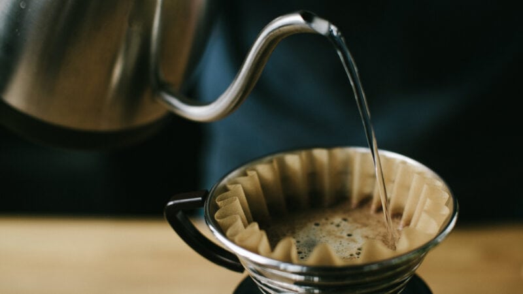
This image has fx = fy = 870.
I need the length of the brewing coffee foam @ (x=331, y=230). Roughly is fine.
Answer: 6 cm
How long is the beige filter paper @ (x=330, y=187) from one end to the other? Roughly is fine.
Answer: 11 cm
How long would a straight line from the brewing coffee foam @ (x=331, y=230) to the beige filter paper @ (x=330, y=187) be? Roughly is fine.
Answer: 2 cm
